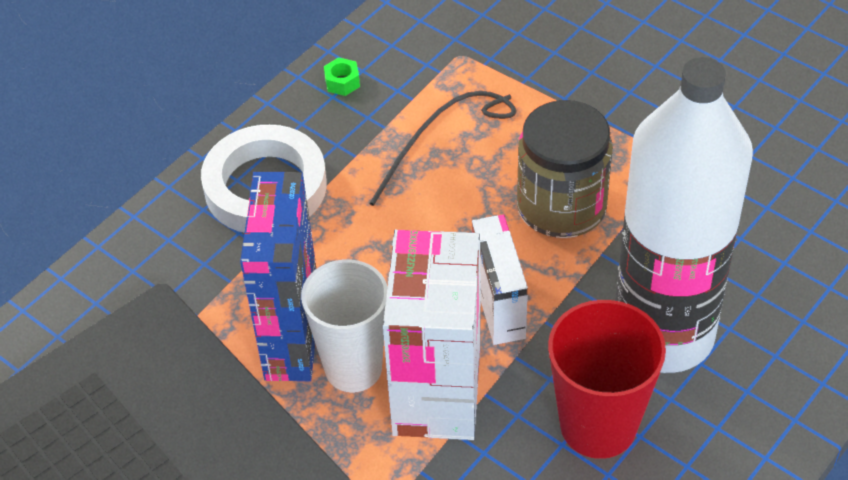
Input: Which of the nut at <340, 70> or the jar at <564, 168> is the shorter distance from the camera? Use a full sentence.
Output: Measured from the camera, the closer of the nut at <340, 70> and the jar at <564, 168> is the jar.
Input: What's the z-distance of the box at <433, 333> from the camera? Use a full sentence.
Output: The distance from the camera to the box at <433, 333> is 1.14 m.
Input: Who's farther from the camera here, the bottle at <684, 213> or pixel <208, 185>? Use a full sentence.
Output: For the bottle at <684, 213> versus pixel <208, 185>, the deeper object is pixel <208, 185>.
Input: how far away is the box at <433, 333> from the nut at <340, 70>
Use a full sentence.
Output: The box at <433, 333> lies at a distance from the nut at <340, 70> of about 0.45 m.
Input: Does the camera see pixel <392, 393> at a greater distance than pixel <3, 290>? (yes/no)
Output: no
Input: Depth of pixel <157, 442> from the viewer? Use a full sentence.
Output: Looking through the camera, pixel <157, 442> is about 1.25 m away.
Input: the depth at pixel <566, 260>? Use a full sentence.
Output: The range from the camera to pixel <566, 260> is 1.36 m.
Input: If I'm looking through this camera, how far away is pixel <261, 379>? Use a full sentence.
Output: Pixel <261, 379> lies at roughly 1.29 m from the camera.
